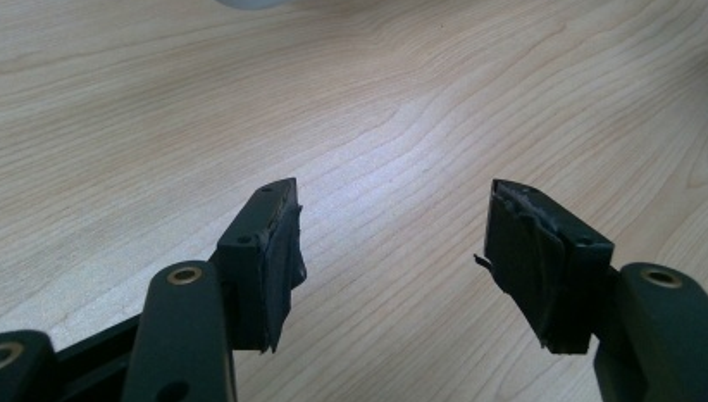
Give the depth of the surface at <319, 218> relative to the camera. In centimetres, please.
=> 15.9 cm
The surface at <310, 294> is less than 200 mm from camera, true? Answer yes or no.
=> yes
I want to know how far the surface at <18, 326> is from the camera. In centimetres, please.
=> 12.0 cm
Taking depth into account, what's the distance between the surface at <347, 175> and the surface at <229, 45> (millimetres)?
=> 87 mm
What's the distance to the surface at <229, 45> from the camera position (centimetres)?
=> 18.2 cm
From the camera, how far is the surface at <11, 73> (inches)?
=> 6.0 in
